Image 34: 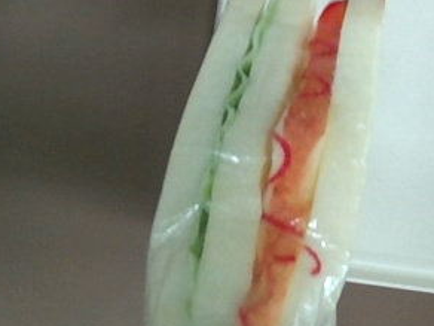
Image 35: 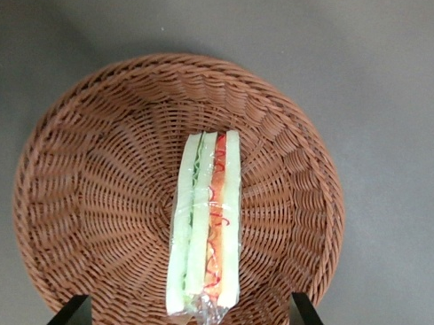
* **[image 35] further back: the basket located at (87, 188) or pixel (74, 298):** The basket located at (87, 188)
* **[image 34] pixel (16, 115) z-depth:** 392 mm
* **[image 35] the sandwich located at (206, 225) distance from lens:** 260 mm
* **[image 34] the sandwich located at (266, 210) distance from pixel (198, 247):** 17 mm
